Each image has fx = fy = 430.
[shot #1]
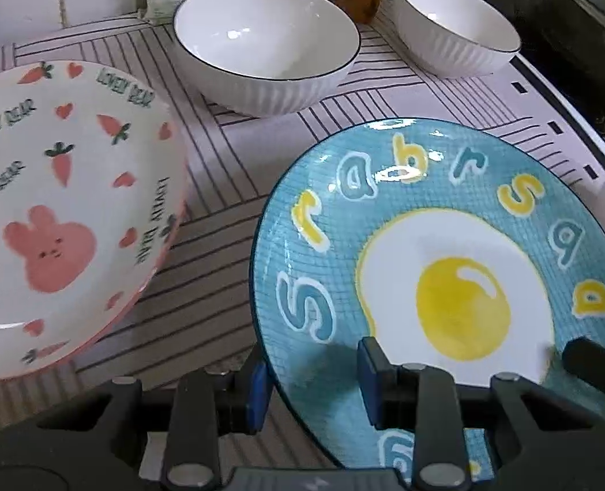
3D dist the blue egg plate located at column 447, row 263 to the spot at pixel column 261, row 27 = 21.4 cm.
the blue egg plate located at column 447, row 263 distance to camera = 19.9 cm.
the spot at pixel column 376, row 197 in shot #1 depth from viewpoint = 20.6 cm.
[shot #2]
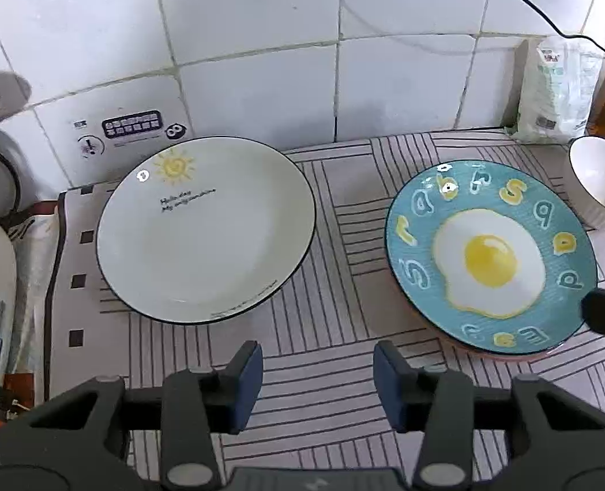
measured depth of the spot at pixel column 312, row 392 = 32.0 cm.
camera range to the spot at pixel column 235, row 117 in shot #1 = 27.9 cm.
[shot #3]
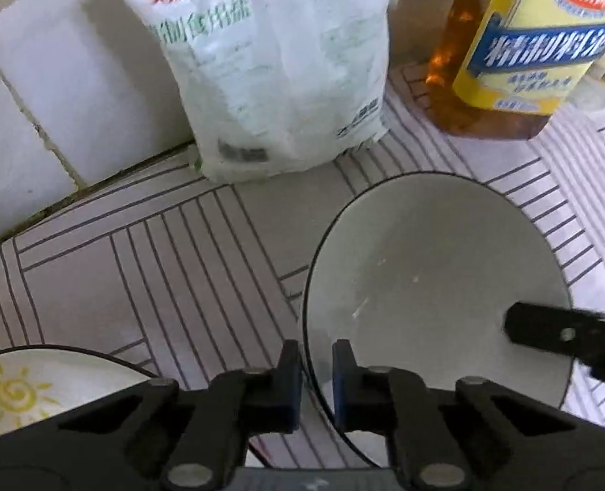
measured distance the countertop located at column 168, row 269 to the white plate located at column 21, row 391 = 9.8 cm.
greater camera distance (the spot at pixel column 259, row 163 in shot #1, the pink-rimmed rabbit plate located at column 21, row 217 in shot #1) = The spot at pixel column 259, row 163 in shot #1.
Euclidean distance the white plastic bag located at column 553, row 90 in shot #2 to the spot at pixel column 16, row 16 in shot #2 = 54.0 cm.
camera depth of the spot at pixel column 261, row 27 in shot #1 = 28.6 cm.
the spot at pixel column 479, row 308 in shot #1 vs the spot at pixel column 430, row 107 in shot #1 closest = The spot at pixel column 479, row 308 in shot #1.
